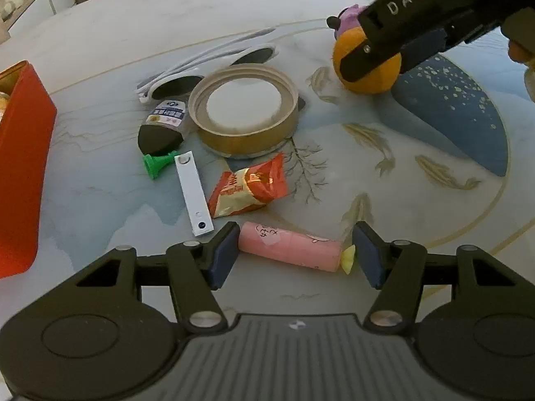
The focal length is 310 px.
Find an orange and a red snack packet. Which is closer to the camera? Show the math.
Orange: pixel (380, 80), depth ≈ 21.4 cm
Red snack packet: pixel (248, 189), depth ≈ 16.0 cm
Depths: 16.0 < 21.4
Closer to the camera: red snack packet
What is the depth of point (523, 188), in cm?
18.2
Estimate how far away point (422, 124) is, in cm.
22.2
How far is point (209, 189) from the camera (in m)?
0.186
